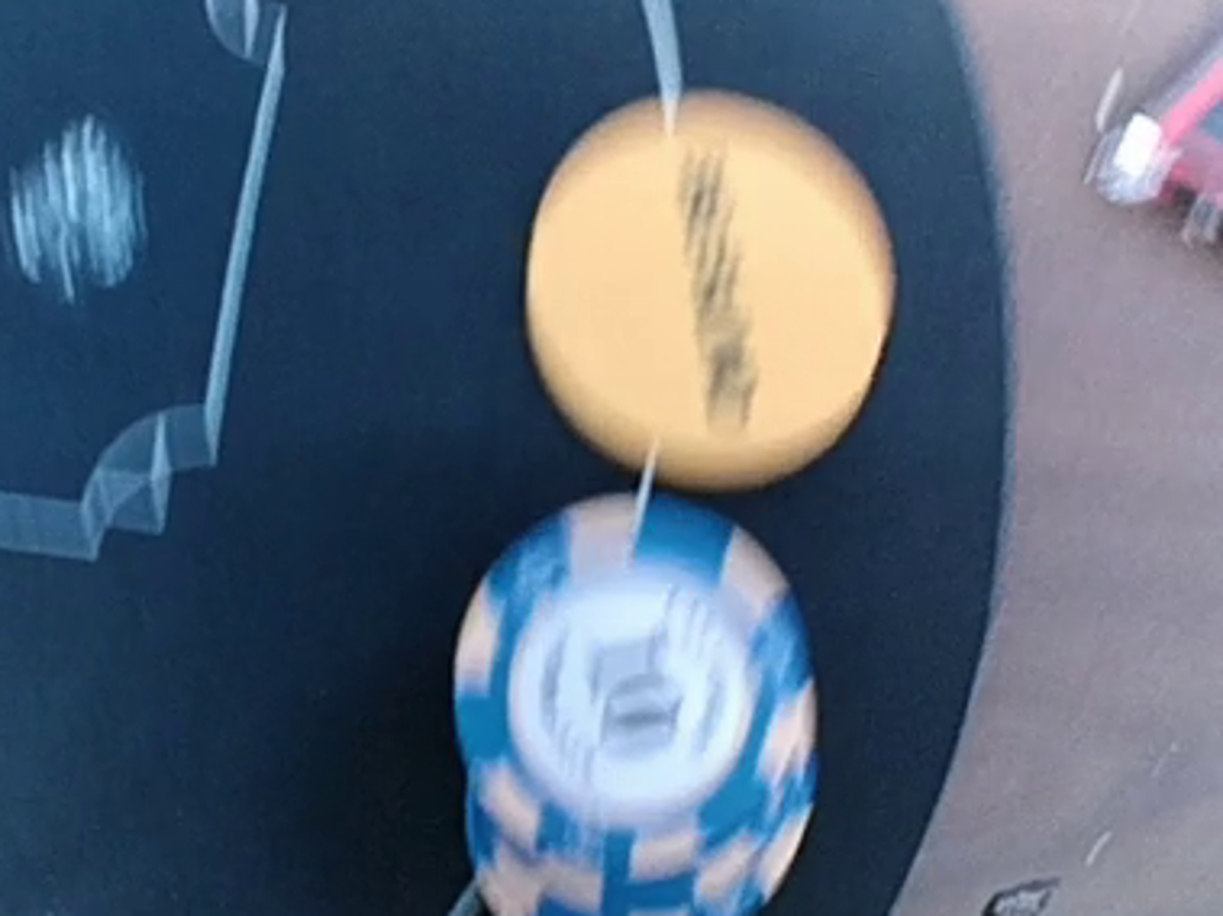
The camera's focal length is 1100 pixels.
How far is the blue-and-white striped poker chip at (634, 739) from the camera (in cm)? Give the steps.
Real size ≈ 4.4 cm
Edges: (634, 501), (634, 869)
Size in the image = 869 - 501 = 368 px
Depth = focal length * real size / size in the image = 1100 * 4.4 / 368 = 13.2 cm
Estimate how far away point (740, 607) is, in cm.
12.5
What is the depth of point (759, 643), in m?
0.124
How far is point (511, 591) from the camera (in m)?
0.127
